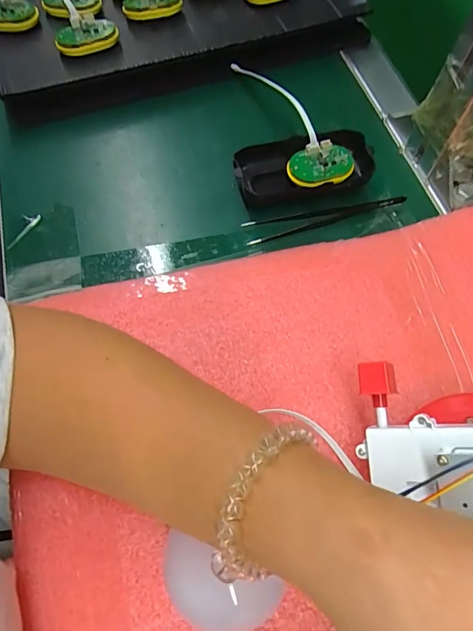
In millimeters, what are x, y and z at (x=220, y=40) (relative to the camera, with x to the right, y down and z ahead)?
(-15, -253, 382)

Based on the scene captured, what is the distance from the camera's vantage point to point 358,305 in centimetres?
29.6

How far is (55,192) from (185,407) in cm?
26.5

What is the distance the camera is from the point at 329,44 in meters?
0.411

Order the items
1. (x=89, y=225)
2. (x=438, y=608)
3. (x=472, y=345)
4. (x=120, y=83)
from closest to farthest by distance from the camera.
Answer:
(x=438, y=608) < (x=472, y=345) < (x=89, y=225) < (x=120, y=83)

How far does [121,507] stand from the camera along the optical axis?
242 mm

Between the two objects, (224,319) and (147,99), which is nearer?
(224,319)

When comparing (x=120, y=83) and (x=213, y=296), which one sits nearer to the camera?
(x=213, y=296)

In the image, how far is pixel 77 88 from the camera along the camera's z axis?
370 mm

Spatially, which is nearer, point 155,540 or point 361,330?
point 155,540

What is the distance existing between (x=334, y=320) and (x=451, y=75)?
19.6 centimetres

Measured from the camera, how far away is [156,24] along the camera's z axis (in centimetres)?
39.1

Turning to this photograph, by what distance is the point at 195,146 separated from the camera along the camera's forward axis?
36.1cm

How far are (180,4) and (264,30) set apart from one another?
82mm

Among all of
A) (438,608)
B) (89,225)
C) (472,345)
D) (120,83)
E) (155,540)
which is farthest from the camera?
(120,83)

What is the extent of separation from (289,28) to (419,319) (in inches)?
11.86

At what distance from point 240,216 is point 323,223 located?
0.067 metres

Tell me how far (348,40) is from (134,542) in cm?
47.4

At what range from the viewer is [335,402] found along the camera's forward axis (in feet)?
0.877

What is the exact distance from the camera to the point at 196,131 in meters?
0.371

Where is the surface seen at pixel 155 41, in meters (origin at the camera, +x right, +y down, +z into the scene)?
(-0.074, -0.251, 0.380)

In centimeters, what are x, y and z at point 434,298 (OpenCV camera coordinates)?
(14.3, -1.3, 30.0)

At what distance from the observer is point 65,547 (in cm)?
23.4
